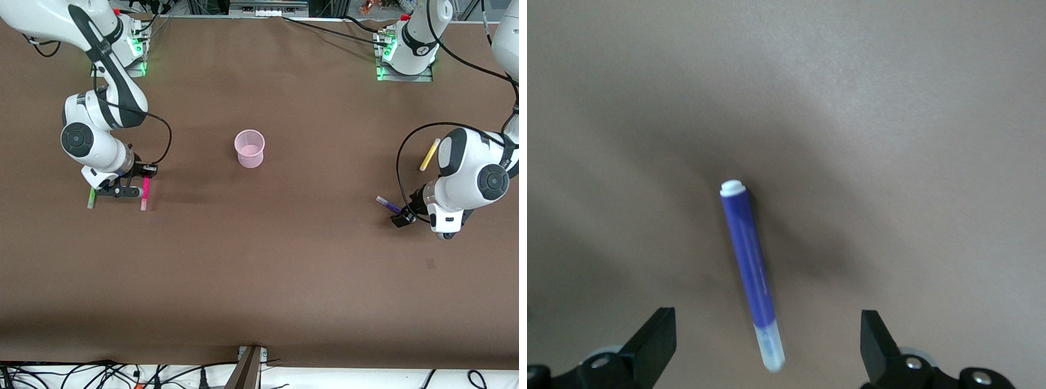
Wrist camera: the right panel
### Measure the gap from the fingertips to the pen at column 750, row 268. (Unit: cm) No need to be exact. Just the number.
4

